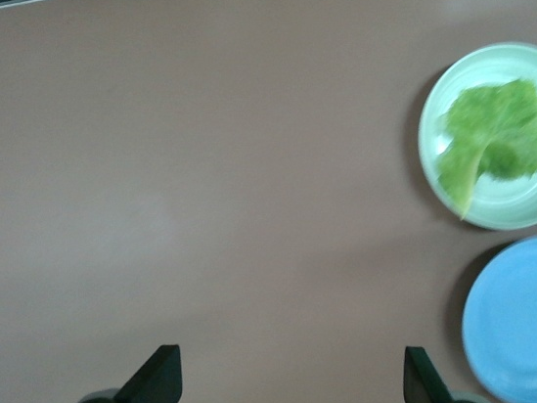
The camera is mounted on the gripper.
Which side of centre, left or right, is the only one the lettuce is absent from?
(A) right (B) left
B
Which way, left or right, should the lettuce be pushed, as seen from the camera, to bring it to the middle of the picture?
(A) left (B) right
A
